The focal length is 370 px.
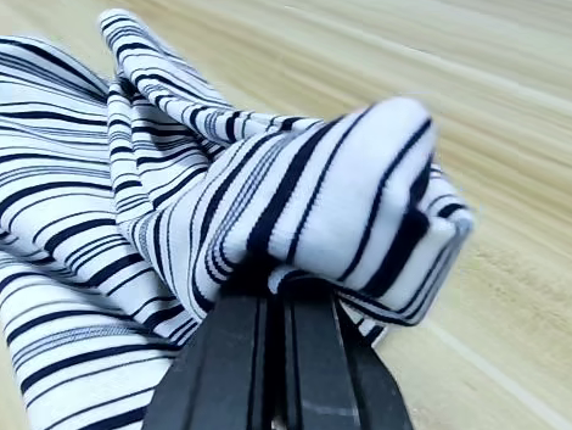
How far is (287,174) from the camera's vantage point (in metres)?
0.073

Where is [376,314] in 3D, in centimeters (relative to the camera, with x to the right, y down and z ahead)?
(1.9, 2.1, 7.8)

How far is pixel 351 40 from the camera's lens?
31.9 centimetres

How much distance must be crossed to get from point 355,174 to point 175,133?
5.24 inches

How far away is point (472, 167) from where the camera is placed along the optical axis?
193 mm

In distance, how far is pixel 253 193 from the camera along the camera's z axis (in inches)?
3.02

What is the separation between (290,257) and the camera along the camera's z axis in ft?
0.230

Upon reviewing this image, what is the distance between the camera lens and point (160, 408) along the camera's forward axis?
0.188 feet

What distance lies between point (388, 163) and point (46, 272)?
0.121 m

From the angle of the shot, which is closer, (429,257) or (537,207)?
(429,257)

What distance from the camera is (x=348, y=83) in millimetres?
262

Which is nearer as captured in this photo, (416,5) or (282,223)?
(282,223)

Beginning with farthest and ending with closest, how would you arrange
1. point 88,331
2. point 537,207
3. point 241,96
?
1. point 241,96
2. point 537,207
3. point 88,331

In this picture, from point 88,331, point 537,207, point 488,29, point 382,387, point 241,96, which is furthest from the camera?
point 488,29

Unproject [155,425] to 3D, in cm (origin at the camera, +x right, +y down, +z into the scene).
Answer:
(-2.1, 3.3, 5.6)

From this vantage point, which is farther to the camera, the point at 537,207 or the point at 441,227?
the point at 537,207

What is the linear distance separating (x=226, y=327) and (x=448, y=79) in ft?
0.852

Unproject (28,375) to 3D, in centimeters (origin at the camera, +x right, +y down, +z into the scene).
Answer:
(-7.4, 4.6, 10.2)

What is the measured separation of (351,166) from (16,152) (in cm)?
14.7

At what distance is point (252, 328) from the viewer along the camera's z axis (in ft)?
0.225

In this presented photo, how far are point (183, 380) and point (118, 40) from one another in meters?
0.200

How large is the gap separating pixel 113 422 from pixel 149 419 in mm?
44

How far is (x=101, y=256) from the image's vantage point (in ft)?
0.408
